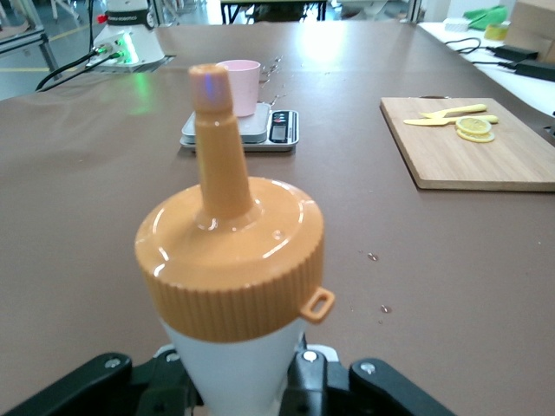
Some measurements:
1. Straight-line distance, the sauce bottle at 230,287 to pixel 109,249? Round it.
About 38 centimetres, straight-line.
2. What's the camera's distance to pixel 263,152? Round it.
Around 57 centimetres.
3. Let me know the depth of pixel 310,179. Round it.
I'd estimate 51 centimetres.
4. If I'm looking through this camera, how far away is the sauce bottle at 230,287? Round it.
I'd estimate 7 centimetres.
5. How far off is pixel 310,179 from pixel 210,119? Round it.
About 44 centimetres apart.
